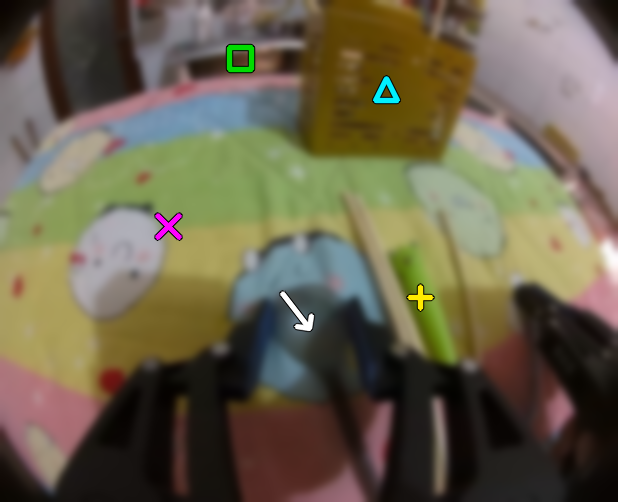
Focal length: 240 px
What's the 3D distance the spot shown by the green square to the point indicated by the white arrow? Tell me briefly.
Roughly 42.0 inches.

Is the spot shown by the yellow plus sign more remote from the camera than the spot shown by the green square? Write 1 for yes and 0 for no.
0

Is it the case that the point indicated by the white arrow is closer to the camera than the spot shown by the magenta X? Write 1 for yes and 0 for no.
1

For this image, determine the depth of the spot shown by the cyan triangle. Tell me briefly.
Around 6.2 inches.

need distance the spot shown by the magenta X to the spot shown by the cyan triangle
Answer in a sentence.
My estimate is 7.7 inches.

